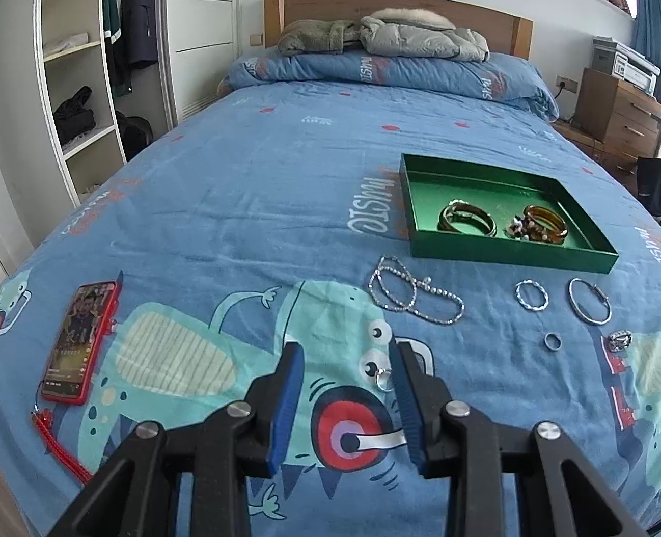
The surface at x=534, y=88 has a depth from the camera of 103.1 centimetres.
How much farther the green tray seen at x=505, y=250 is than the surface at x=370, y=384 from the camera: 7.3 centimetres.
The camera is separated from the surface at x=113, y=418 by 20.4 centimetres.
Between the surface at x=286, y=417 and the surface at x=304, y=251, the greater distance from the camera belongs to the surface at x=304, y=251.
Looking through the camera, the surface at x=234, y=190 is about 45.0 centimetres away.
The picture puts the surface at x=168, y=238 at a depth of 37.4 centimetres.
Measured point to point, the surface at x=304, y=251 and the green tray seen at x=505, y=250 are 22.5 centimetres apart.
